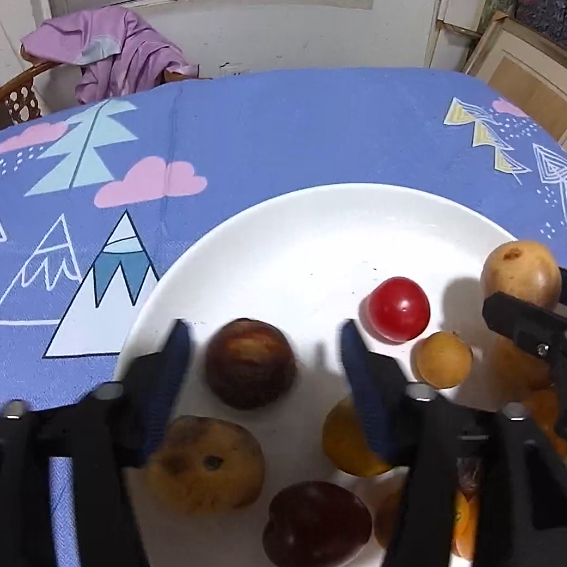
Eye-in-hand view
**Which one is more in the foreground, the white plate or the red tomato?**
The red tomato is closest.

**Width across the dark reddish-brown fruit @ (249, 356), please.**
The dark reddish-brown fruit @ (249, 356): about 1.6 in.

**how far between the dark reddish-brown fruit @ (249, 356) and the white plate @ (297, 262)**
I get 2.6 in.

